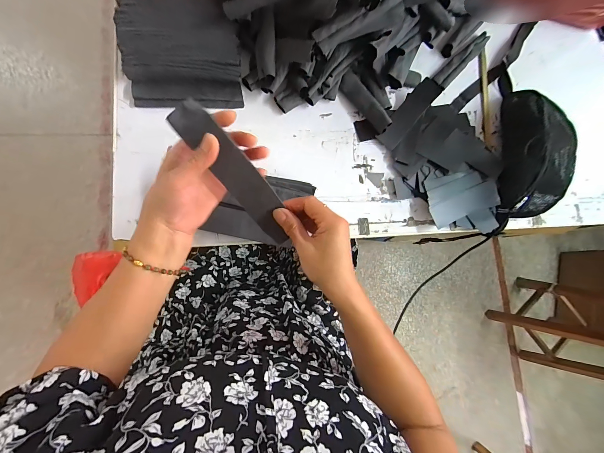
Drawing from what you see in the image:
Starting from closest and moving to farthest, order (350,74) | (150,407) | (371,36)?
1. (150,407)
2. (371,36)
3. (350,74)

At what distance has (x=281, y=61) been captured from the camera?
20.19 inches

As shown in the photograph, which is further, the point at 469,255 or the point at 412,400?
the point at 469,255

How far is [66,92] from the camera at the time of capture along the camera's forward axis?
124.4cm

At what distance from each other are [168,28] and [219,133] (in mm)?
354

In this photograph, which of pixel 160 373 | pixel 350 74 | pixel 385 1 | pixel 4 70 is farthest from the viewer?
pixel 4 70

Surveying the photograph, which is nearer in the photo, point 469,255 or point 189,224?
point 189,224

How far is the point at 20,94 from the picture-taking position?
121.7cm

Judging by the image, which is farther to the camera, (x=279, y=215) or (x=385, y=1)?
(x=385, y=1)

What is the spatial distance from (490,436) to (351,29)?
1.740 meters

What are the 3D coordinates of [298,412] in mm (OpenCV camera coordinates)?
(-3, 162, 243)

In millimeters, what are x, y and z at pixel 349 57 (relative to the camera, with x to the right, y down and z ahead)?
(86, -310, 513)

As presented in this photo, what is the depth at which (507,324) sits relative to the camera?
140.3 cm

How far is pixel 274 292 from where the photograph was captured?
20.93 inches

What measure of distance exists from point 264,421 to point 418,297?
4.272 feet

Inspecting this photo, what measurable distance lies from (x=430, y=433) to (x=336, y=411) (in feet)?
0.537

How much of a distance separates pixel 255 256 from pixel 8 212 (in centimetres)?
121.6

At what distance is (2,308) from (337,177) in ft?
4.595

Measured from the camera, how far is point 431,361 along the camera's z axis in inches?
51.54

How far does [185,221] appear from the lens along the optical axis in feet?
1.018

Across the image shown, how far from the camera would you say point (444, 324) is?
1.329 m

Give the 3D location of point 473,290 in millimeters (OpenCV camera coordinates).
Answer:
(864, 324, 1415)

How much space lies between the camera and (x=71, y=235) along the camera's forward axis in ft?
3.838
